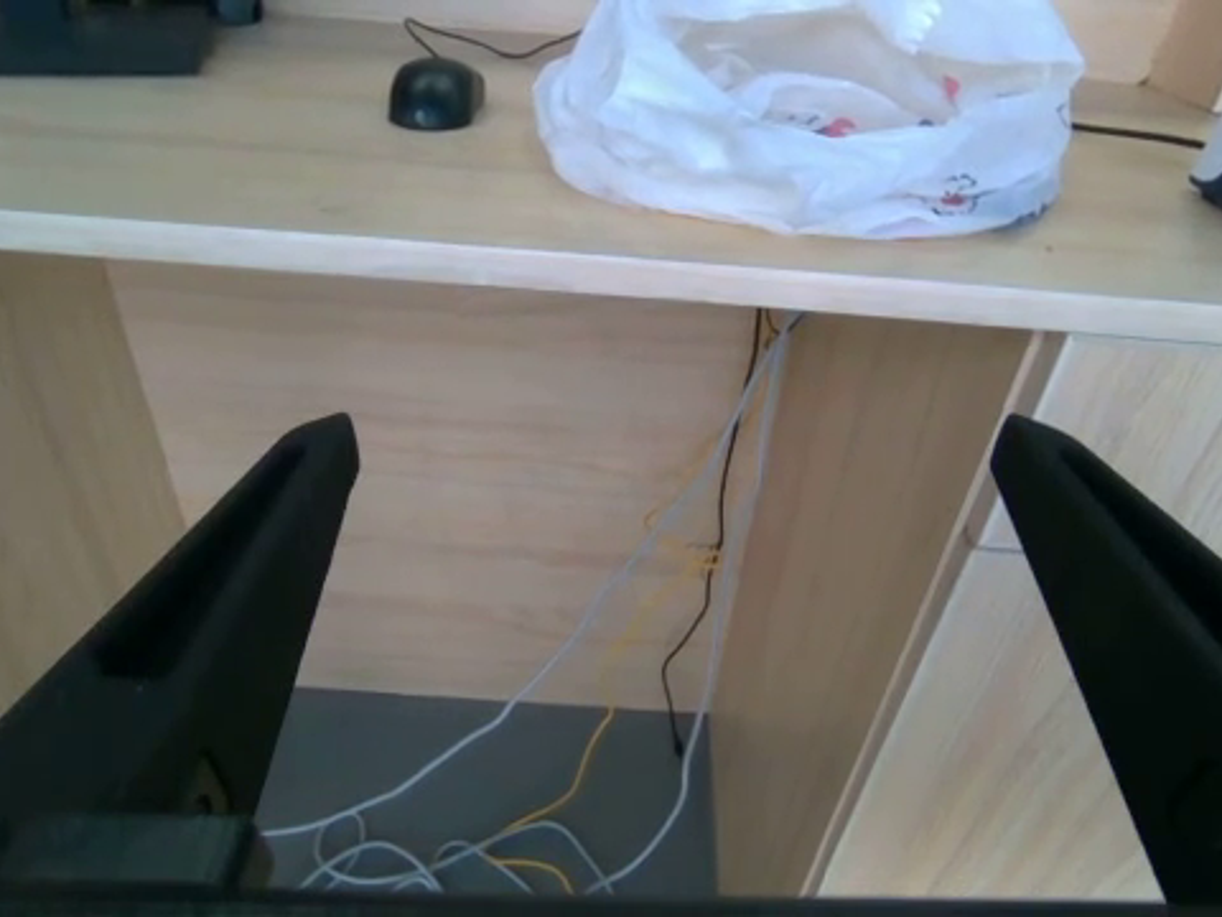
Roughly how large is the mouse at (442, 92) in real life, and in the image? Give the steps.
True span ≈ 6.0 cm
Endpoints: (390, 92), (484, 92)
Apparent span = 484 - 390 = 94 px
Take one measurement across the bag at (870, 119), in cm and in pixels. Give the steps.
True span ≈ 30.3 cm
Endpoints: (538, 119), (1067, 119)
Apparent span = 1067 - 538 = 529 px
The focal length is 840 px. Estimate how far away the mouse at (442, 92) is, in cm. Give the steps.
Depth = focal length × true span / apparent span = 840 × 6.0 / 94 = 53.6 cm
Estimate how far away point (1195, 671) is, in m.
0.086
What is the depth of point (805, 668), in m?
0.782
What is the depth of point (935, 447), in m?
0.520
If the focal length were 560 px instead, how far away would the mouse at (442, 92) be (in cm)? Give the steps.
Depth = focal length × true span / apparent span = 560 × 6.0 / 94 = 35.7 cm
